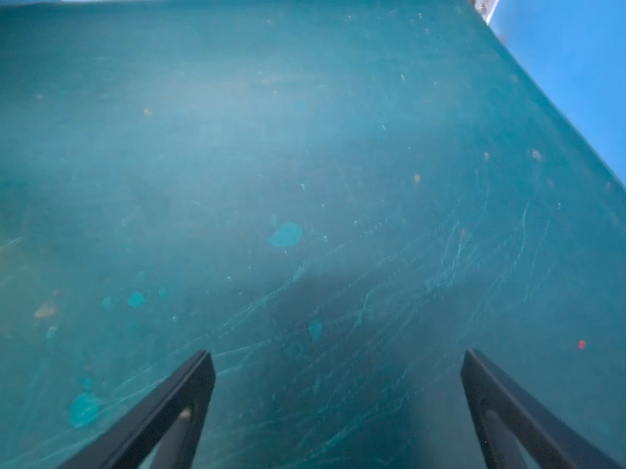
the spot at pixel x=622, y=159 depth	182 mm
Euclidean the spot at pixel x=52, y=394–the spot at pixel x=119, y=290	48 mm
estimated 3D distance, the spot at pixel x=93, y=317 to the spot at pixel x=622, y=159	366 mm
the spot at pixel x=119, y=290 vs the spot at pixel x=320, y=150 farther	the spot at pixel x=320, y=150
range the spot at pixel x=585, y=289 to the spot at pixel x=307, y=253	165 mm
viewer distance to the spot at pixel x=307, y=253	161 mm
